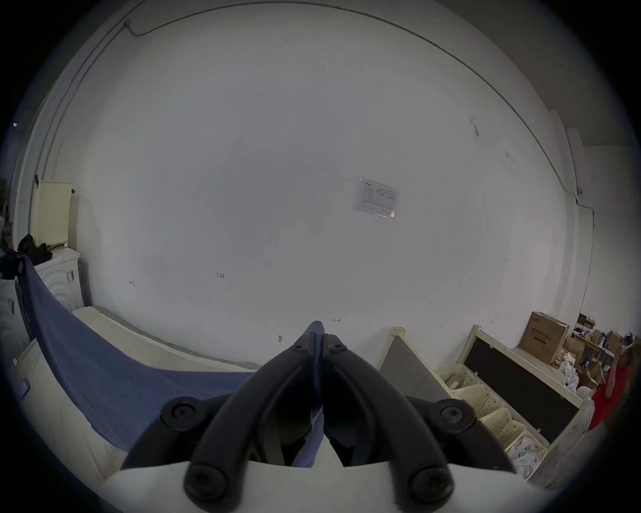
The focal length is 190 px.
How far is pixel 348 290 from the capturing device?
916 mm

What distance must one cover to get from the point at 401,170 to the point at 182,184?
1.092 metres

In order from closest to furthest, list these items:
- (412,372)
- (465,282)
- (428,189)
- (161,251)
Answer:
(412,372)
(161,251)
(428,189)
(465,282)

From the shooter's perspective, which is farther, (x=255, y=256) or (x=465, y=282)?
(x=465, y=282)

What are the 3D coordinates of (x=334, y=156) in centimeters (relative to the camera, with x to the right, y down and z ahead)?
(6.3, -46.5, 79.9)

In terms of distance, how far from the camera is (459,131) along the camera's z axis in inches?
33.58

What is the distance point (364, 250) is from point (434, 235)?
1.464 feet

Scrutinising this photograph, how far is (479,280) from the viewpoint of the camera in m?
1.061

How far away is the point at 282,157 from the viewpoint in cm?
76.7

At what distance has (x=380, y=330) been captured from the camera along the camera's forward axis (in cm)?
98.4

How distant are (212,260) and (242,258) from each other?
0.488ft

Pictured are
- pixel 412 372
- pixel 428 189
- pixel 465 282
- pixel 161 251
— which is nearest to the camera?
pixel 412 372

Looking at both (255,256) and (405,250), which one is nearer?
(255,256)

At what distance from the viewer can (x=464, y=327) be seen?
111.3cm

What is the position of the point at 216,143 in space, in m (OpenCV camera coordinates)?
(-0.494, -0.538, 0.703)

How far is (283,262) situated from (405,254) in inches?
24.41

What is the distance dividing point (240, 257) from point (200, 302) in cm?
32.8

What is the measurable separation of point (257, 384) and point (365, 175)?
3.014 feet

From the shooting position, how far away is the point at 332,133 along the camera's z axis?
77.6 cm

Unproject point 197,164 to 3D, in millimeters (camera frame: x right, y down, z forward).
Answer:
(-585, -438, 707)

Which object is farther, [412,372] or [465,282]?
[465,282]

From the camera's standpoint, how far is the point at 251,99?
682 mm

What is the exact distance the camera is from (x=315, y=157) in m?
0.789
